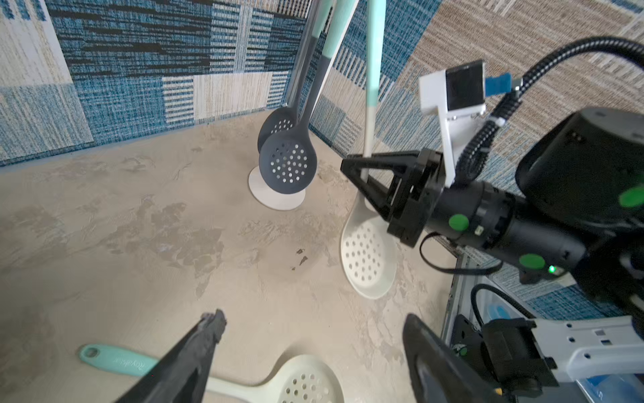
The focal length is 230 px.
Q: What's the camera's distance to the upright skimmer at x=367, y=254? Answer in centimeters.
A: Roughly 28.6 centimeters
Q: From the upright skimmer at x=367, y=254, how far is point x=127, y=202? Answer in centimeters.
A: Roughly 41.0 centimeters
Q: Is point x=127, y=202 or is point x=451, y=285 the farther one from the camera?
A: Point x=451, y=285
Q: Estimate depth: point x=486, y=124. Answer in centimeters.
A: Roughly 17.8 centimeters
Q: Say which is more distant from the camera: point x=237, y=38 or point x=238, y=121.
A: Point x=238, y=121
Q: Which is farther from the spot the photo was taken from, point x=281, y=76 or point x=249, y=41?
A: Point x=281, y=76
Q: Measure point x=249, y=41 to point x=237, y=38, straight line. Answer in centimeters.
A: Roughly 3.9 centimeters
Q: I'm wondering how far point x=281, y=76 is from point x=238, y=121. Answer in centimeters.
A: Roughly 21.5 centimeters
